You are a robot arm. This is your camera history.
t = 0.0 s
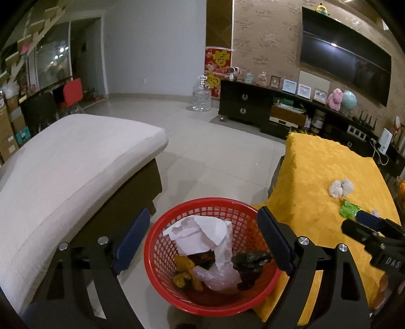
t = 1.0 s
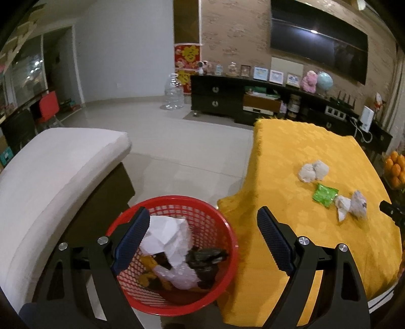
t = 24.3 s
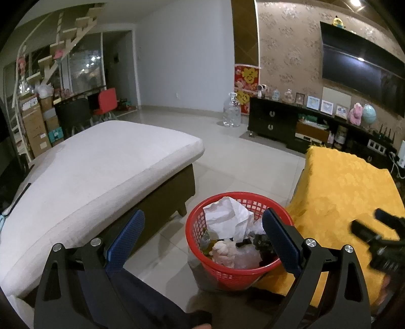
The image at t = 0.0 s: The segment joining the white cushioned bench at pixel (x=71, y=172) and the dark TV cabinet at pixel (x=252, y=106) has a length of 142.8 cm.
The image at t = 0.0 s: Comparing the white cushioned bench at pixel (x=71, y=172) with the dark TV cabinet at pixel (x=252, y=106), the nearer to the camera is the white cushioned bench.
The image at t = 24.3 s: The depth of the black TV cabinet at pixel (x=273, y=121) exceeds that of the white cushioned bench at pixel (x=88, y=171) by 98.0 cm.
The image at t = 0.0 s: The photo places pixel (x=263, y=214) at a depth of 10.1 cm.
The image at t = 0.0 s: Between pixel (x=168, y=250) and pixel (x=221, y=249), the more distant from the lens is pixel (x=168, y=250).
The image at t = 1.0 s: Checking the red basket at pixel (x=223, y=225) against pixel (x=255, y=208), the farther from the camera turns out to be pixel (x=255, y=208).
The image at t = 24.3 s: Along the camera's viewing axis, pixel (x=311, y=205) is 30.9 cm out.
